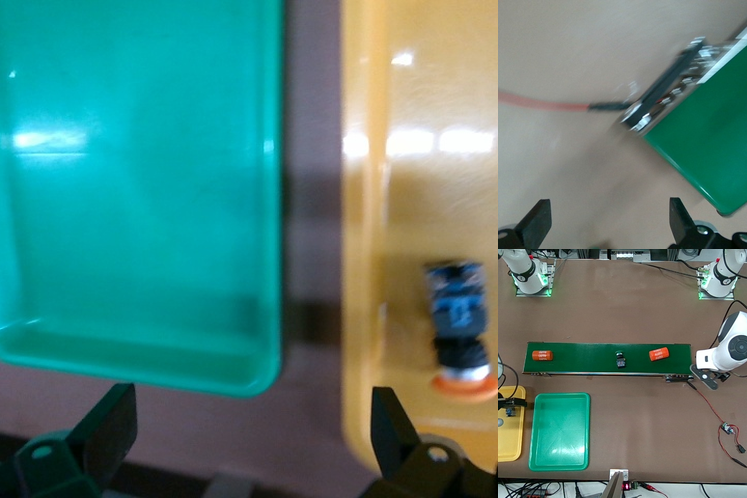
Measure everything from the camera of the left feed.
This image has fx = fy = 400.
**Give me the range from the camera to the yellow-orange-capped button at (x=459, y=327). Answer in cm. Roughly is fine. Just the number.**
21

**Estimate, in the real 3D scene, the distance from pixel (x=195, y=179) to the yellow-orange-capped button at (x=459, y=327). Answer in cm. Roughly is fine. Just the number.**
19

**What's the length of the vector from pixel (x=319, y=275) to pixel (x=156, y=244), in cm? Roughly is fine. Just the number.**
12

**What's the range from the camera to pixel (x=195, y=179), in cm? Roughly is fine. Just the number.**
28

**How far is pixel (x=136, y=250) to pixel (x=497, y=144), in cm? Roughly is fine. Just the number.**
25

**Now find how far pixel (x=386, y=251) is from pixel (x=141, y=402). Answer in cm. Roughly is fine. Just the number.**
23

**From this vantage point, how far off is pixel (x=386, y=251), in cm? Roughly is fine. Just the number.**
25

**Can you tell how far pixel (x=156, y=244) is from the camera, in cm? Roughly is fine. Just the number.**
30

